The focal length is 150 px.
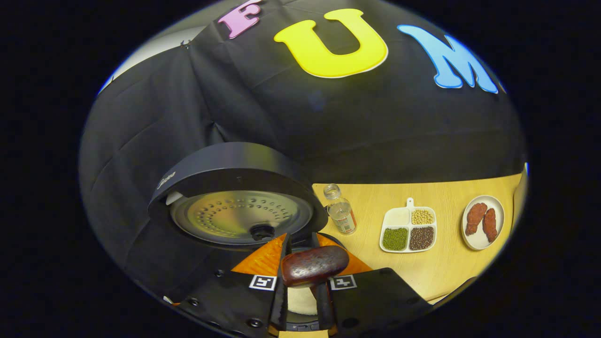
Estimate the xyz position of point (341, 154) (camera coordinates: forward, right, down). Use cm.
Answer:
(53.1, 14.4, -7.4)

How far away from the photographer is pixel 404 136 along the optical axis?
1.251 ft

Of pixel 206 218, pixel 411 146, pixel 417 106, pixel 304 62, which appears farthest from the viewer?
pixel 411 146

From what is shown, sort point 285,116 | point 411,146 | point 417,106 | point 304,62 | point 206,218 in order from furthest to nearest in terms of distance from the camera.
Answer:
point 285,116
point 411,146
point 304,62
point 417,106
point 206,218

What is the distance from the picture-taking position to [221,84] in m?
0.51

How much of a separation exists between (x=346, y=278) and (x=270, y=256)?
5.8cm

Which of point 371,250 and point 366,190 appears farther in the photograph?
point 366,190

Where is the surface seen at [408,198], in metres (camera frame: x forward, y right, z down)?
(0.382, 0.334, 0.093)

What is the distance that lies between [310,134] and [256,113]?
0.797 ft

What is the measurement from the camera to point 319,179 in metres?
0.66

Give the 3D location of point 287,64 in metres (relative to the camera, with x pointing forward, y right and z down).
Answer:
(0.369, -0.048, -0.399)

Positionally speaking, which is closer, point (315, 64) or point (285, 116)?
point (315, 64)

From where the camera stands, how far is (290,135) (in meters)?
0.56

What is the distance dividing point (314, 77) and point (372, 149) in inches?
12.82

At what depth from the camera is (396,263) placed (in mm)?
248

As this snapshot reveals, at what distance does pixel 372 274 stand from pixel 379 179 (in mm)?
527

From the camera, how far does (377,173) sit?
0.51 metres

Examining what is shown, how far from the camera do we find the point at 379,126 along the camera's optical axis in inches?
15.81

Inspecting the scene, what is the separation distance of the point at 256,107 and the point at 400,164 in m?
0.59

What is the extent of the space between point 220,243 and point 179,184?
0.674ft

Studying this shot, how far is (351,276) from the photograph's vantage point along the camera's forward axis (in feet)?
0.20

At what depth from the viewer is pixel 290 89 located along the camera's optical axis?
0.43 meters

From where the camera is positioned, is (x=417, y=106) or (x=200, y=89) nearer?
(x=417, y=106)
